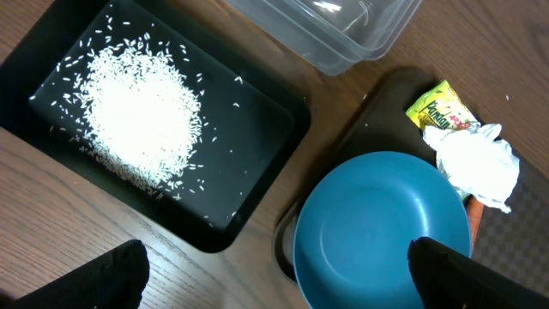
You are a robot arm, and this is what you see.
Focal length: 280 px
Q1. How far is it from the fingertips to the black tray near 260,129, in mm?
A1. 239 mm.

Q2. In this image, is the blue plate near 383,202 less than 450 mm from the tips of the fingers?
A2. Yes.

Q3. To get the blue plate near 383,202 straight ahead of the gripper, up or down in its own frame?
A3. Down.

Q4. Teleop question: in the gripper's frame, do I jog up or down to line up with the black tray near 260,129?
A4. Down.

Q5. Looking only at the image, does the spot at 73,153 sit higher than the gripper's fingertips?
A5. Yes.

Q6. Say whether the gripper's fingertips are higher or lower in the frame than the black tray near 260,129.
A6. Lower.

